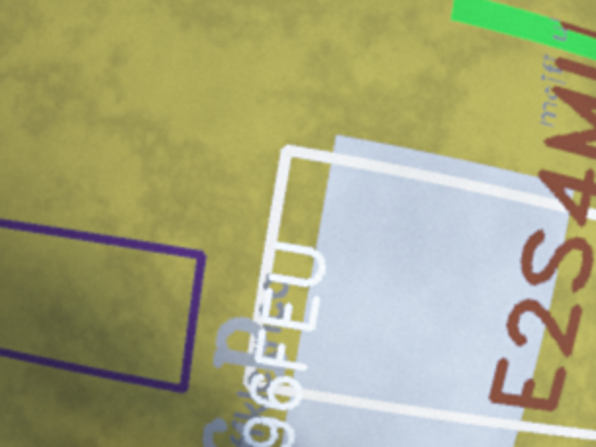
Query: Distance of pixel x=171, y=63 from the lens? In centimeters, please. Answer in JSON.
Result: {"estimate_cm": 16.3}
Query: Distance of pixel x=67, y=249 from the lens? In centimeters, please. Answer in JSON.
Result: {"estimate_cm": 16.6}
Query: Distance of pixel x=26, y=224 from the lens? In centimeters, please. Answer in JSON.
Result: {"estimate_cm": 16.6}
